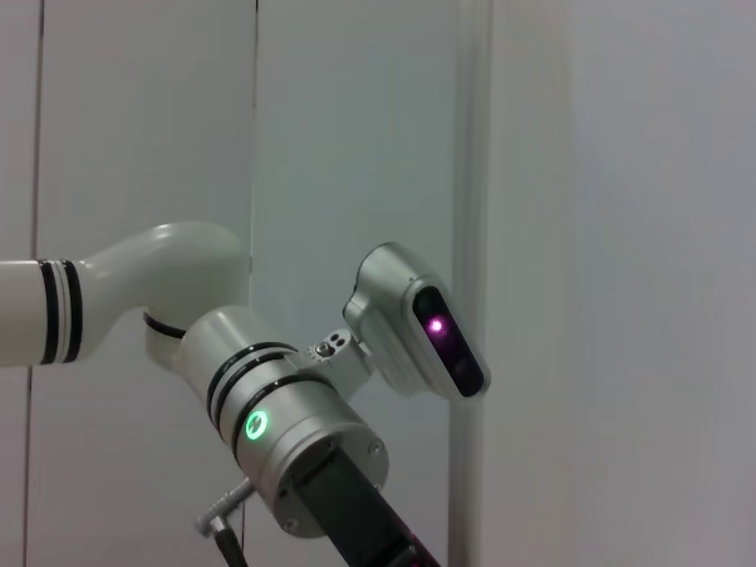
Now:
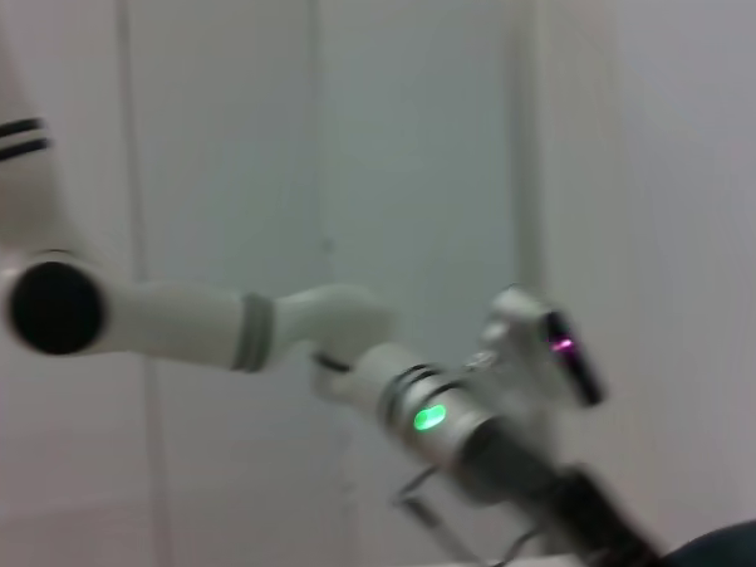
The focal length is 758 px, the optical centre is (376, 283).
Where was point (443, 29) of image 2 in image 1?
[373, 56]
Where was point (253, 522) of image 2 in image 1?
out of view
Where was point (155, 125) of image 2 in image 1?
[44, 135]
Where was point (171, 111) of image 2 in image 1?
[64, 121]
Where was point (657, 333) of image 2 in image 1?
[577, 413]
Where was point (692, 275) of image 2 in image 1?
[616, 352]
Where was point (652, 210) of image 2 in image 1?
[577, 272]
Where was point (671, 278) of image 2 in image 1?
[593, 352]
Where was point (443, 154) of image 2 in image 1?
[366, 191]
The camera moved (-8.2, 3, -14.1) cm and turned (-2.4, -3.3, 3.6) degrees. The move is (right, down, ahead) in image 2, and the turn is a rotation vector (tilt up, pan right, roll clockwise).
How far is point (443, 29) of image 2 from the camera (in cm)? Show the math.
Match in image 1: (373, 56)
Lens distortion: small
Corrected for the turn = (373, 56) rotated by (2.4, 3.3, -3.6) degrees = (401, 20)
Shift in x = 401 − 443 = -42 px
Pixels from centre = 401 − 376 = 25 px
Depth = (focal length × move right − pixels from centre × move ahead) / shift = (758 × (-8.2) − 25 × (-14.1)) / (-42) = (-6215.6 − (-352.5)) / (-42) = -5863.1 / (-42) = 139.6 cm
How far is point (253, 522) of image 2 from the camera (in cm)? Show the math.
Match in image 1: out of view, so can't triangulate
Estimated depth ≈ 158.4 cm
